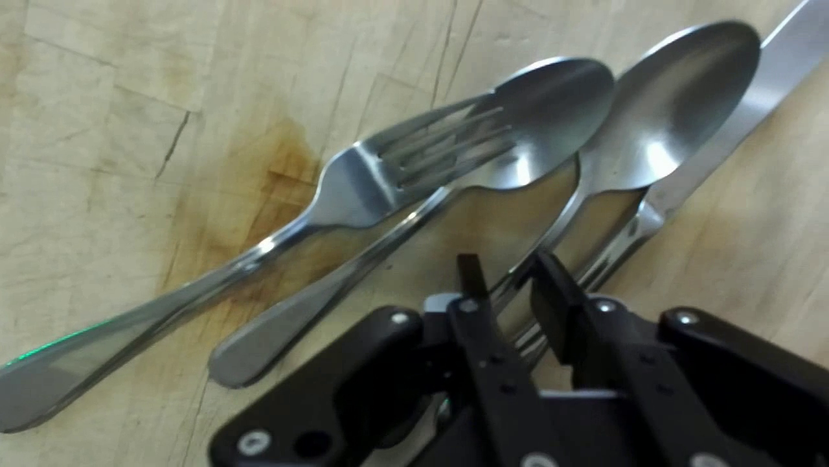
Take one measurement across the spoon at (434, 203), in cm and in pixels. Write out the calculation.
Physical size: about 17.3 cm
Edges: (219, 383), (603, 64)
Size in the image = sqrt((603 - 219)^2 + (383 - 64)^2) = 499 px
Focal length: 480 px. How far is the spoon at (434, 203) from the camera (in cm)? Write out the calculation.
Depth = focal length * physical size / size in the image = 480 * 17.3 / 499 = 16.6 cm
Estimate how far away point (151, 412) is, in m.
0.172
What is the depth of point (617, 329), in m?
0.115
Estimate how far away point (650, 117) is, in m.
0.167
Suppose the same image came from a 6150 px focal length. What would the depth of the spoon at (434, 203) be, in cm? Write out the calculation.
Depth = focal length * physical size / size in the image = 6150 * 17.3 / 499 = 213.2 cm
